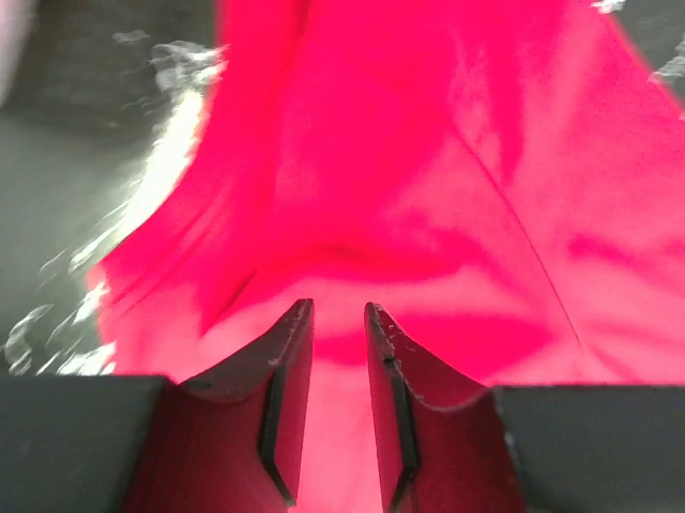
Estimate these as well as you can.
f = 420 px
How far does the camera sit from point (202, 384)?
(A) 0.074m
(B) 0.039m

A

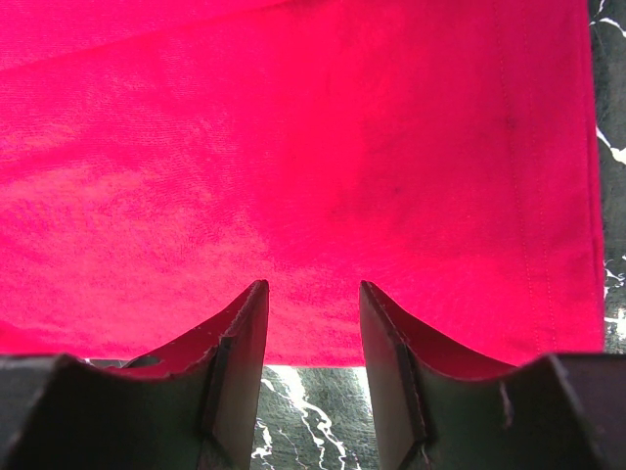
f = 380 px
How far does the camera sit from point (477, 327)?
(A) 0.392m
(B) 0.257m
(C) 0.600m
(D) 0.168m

D

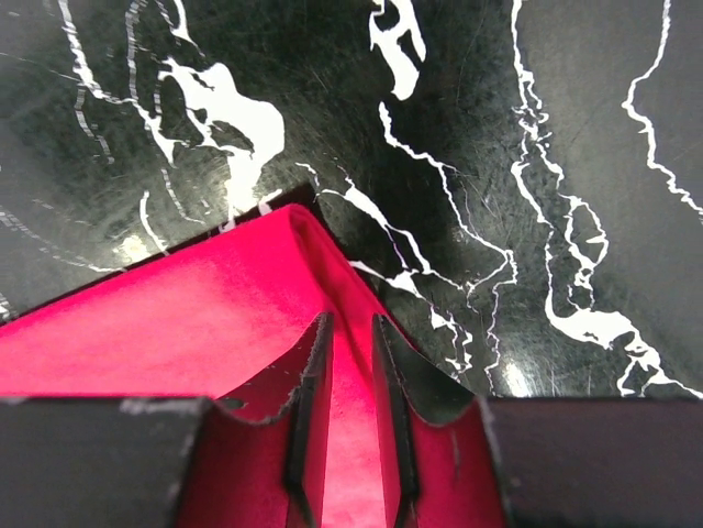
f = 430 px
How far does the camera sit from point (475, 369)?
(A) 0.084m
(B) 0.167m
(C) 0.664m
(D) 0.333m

B

